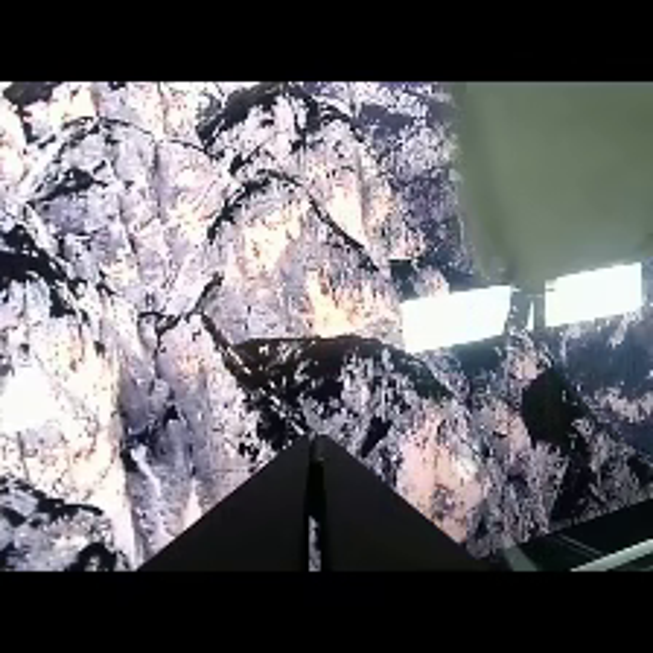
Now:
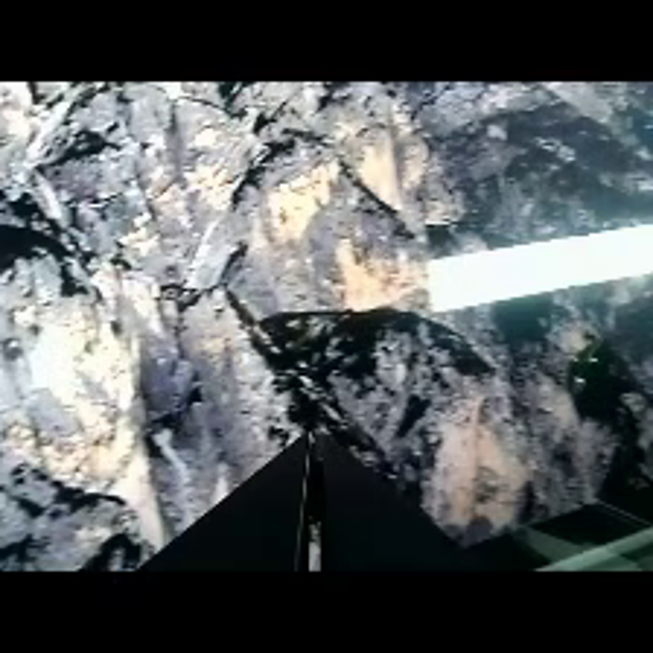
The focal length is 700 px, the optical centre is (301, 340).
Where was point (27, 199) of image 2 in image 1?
[20, 230]
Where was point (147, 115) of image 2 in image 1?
[132, 155]
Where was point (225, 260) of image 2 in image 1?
[201, 290]
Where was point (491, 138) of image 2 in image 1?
[452, 182]
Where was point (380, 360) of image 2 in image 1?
[345, 383]
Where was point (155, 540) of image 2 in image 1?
[128, 550]
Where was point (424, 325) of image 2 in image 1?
[386, 351]
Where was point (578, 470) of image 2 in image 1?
[531, 490]
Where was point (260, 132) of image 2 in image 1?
[237, 172]
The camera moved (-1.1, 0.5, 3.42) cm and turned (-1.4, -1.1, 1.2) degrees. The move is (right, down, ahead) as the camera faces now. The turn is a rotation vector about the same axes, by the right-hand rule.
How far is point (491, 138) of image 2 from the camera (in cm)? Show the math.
Same point in image 1: (452, 182)
Lens distortion: small
With the camera's turn undone = (452, 182) rotated by (1.4, 1.1, -1.2) degrees = (463, 160)
Parallax in x = 463 - 491 = -28 px
Pixels from centre = 463 - 301 = 162 px
Depth = (focal length * move right - pixels from centre * move ahead) / parallax = (700 * (-1.1) - 162 * 3.42) / (-28) = (-770 - 554.04) / (-28) = -1324.04 / (-28) = 47.3 cm
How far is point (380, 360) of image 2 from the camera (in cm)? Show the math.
Same point in image 1: (345, 383)
Lens distortion: small
With the camera's turn undone = (345, 383) rotated by (1.4, 1.1, -1.2) degrees = (359, 365)
Parallax in x = 359 - 380 = -21 px
Pixels from centre = 359 - 301 = 58 px
Depth = (focal length * move right - pixels from centre * move ahead) / parallax = (700 * (-1.1) - 58 * 3.42) / (-21) = (-770 - 198.36) / (-21) = -968.36 / (-21) = 46.1 cm
